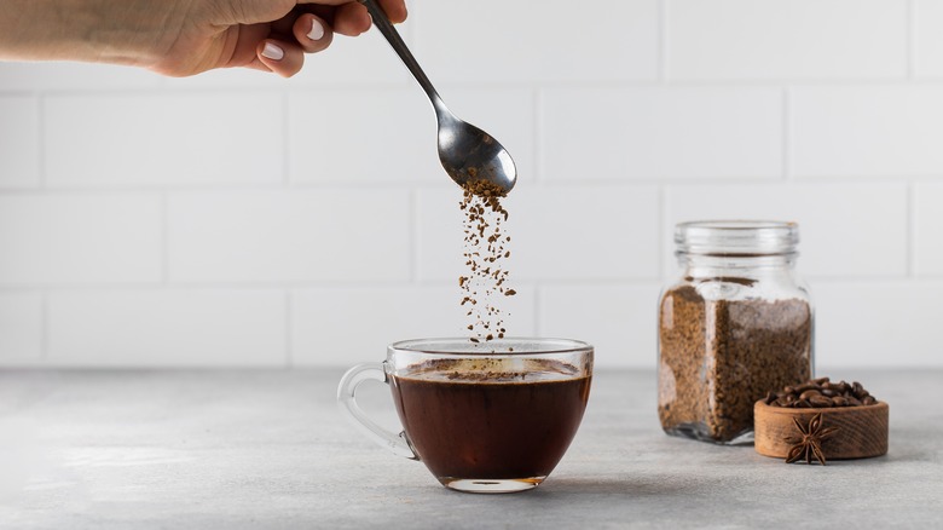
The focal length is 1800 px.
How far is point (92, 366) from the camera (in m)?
1.29
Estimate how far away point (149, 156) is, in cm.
127.8
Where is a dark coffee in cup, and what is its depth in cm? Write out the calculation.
Location: (480, 408)
Opposite edges: (340, 405), (584, 408)
Size in pixels = sqrt((584 - 340)^2 + (408 - 405)^2) = 244 px
Physical size ≈ 11.1 cm
Distance from the camera = focal length * physical size / size in pixels = 1800 * 11.1 / 244 = 81.9 cm
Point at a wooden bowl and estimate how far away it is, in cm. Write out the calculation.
Location: (834, 447)
Opposite edges: (753, 427), (886, 431)
Size in pixels = sqrt((886 - 753)^2 + (431 - 427)^2) = 133 px
Physical size ≈ 6.7 cm
Distance from the camera = focal length * physical size / size in pixels = 1800 * 6.7 / 133 = 90.7 cm
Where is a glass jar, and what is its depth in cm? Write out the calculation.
Location: (730, 328)
Opposite edges: (704, 439), (757, 222)
Size in pixels = sqrt((757 - 704)^2 + (439 - 222)^2) = 223 px
Physical size ≈ 11.8 cm
Distance from the camera = focal length * physical size / size in pixels = 1800 * 11.8 / 223 = 95.2 cm
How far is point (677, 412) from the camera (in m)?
0.96
